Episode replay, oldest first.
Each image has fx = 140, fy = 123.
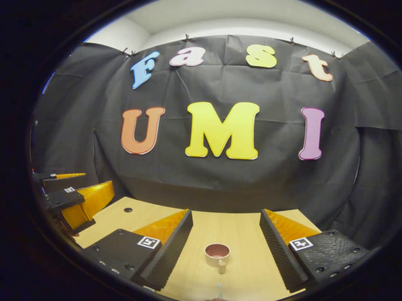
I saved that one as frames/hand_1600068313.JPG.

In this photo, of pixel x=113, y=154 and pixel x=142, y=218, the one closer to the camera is pixel x=142, y=218.
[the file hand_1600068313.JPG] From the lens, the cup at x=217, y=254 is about three hundred thirty-two millimetres away.
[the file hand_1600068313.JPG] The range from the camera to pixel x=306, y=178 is five hundred fifty millimetres.
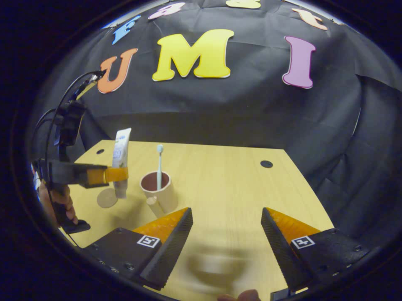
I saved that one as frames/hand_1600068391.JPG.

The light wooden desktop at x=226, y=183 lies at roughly four hundred twelve millimetres from the camera.
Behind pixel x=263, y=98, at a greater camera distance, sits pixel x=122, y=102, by one hundred thirty-eight millimetres.
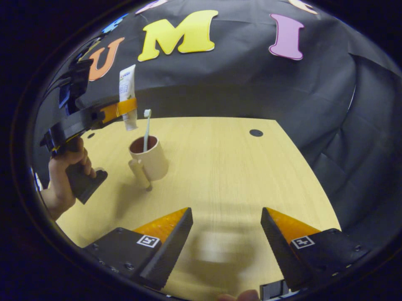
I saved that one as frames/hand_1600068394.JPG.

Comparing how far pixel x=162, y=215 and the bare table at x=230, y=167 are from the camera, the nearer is pixel x=162, y=215.
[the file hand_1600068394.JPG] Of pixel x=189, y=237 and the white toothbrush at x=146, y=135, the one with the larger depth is the white toothbrush at x=146, y=135.
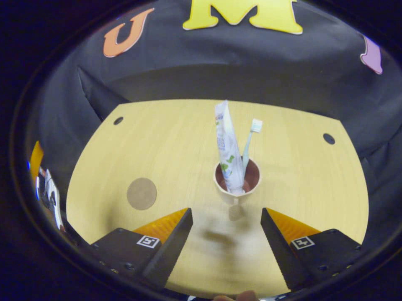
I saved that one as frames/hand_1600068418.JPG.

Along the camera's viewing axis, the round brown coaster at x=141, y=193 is three hundred millimetres out.
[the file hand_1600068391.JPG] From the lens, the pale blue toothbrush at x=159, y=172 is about three hundred eighteen millimetres away.
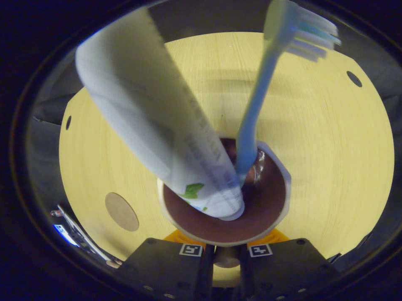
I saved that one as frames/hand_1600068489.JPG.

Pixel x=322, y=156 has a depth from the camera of one hundred thirty-five millimetres.
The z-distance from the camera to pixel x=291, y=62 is one hundred forty-nine millimetres.
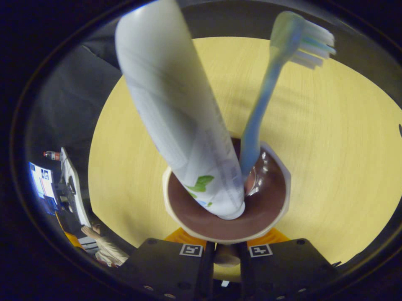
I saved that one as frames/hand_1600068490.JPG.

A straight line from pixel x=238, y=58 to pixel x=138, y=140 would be three hundred two millimetres long.
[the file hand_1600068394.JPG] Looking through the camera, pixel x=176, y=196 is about two hundred ninety-three millimetres away.
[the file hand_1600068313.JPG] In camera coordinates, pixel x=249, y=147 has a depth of six hundred thirty-three millimetres.
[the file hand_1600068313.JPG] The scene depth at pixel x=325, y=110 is five hundred eleven millimetres.
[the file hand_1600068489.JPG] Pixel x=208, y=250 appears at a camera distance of sixty-five millimetres.
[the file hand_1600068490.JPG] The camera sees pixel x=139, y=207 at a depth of two hundred fifty-eight millimetres.
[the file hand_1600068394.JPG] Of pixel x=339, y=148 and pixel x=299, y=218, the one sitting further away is pixel x=339, y=148.
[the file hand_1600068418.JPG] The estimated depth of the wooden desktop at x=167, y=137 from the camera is four hundred eight millimetres.
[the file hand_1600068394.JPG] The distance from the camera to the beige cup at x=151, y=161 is three hundred one millimetres.
